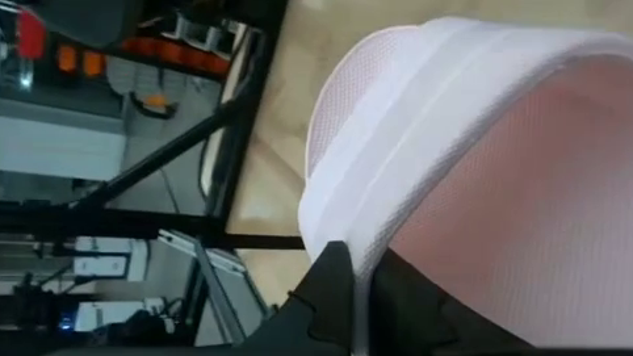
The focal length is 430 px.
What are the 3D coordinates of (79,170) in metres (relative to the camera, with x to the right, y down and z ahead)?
(-2.754, -0.089, 4.894)

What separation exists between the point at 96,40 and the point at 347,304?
293 mm

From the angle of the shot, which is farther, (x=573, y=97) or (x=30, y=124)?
(x=30, y=124)

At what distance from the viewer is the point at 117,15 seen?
293 mm

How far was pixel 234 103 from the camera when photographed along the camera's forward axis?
632 millimetres

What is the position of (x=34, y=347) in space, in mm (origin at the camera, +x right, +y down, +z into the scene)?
(-431, 260, 637)

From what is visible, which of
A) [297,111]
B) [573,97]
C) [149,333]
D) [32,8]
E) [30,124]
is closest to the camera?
[573,97]

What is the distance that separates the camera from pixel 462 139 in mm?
85

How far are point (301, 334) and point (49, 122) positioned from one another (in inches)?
215.87

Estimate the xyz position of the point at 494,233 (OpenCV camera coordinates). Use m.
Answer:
(0.062, 0.019, 0.148)

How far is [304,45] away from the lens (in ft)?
1.79

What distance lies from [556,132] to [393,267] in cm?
8.6

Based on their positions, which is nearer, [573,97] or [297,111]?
[573,97]

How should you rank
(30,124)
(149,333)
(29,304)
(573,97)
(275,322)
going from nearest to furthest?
(275,322)
(573,97)
(149,333)
(29,304)
(30,124)

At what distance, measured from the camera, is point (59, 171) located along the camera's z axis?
4.83m

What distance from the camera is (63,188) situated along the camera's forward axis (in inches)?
193.06

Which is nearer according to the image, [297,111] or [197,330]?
[297,111]

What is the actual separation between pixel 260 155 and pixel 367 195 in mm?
528

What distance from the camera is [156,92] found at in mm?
2535

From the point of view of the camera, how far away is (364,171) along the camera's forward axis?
0.11 m

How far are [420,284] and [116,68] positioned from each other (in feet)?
8.51

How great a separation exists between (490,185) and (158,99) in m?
2.67

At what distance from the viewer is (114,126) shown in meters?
5.04
